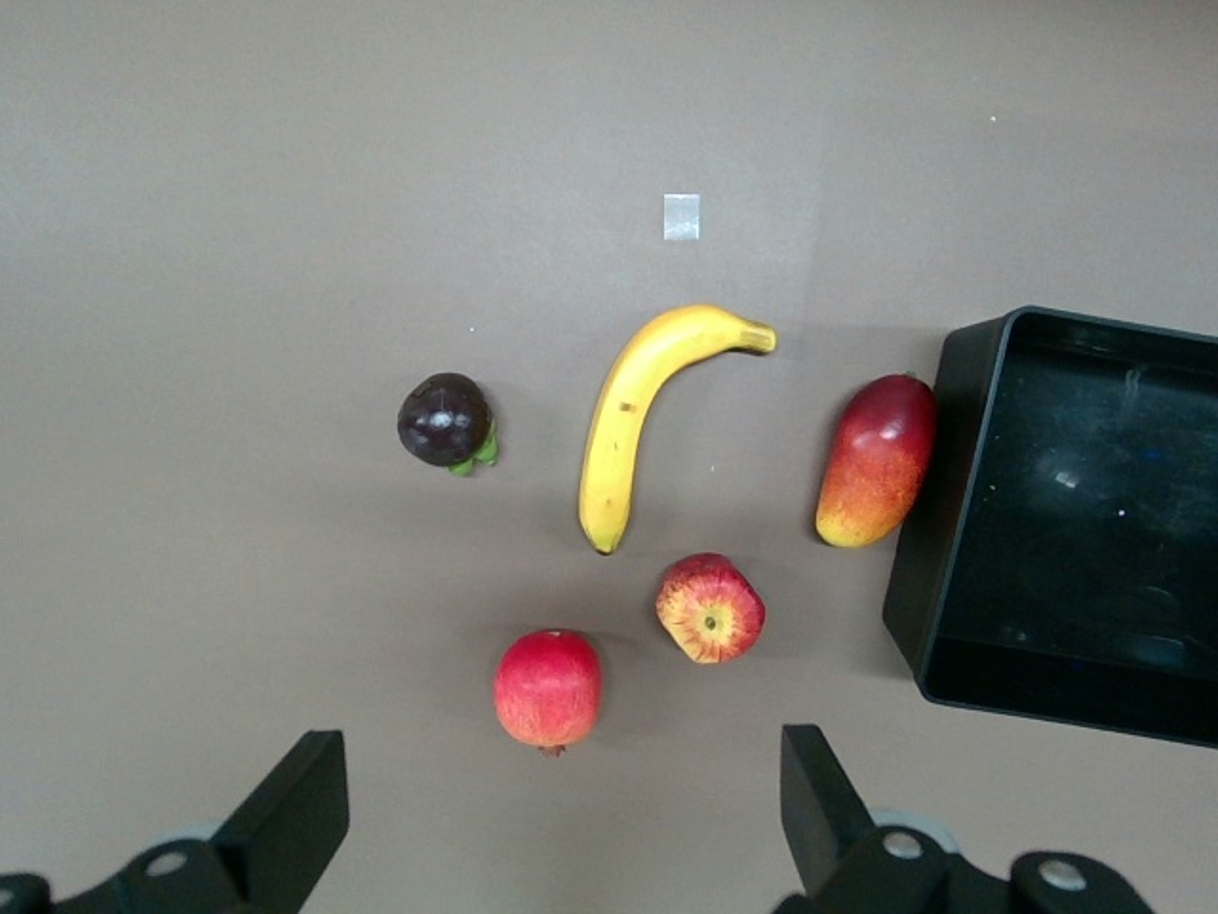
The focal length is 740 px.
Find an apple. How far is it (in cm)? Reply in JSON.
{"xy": [708, 604], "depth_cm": 48.0}
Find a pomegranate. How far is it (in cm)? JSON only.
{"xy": [547, 676], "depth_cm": 48.4}
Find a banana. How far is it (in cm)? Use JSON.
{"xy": [687, 334], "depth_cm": 47.4}
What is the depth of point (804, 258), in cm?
50.1
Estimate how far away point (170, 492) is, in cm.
53.4
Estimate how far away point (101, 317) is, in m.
0.515
